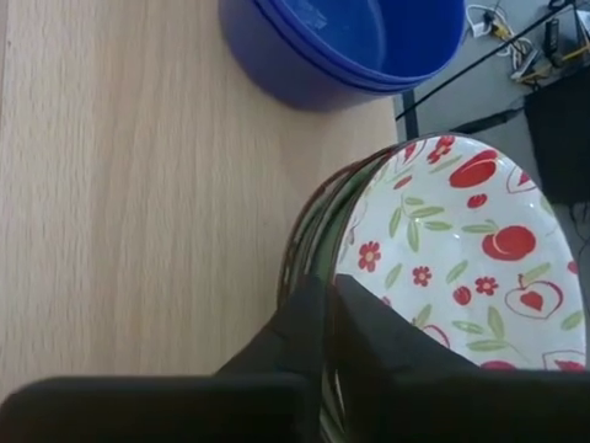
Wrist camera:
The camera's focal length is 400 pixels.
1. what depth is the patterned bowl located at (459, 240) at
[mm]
153
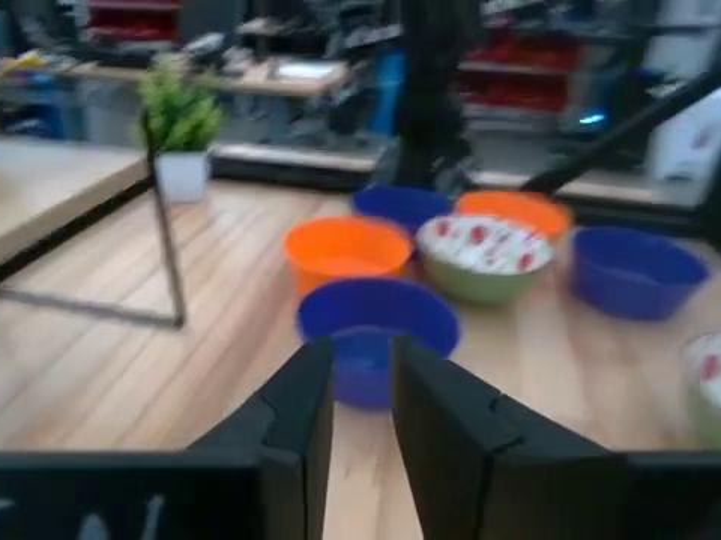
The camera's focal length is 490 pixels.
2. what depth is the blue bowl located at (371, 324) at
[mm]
411
